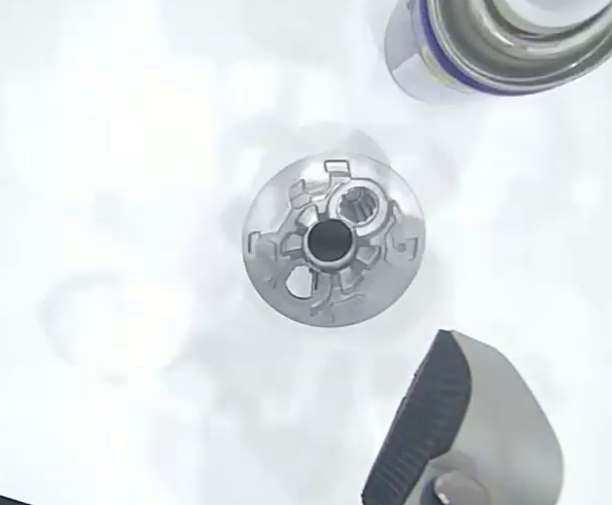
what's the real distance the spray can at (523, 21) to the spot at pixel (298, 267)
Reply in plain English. My estimate is 9 cm.
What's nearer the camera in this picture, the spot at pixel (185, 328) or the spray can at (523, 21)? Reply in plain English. The spray can at (523, 21), it seems.
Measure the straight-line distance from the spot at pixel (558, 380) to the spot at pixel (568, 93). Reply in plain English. approx 12 cm
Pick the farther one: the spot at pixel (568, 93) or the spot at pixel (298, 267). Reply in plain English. the spot at pixel (568, 93)
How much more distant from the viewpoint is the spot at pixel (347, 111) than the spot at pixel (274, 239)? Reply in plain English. 4 cm.
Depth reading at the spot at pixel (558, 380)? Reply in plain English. 24 cm.
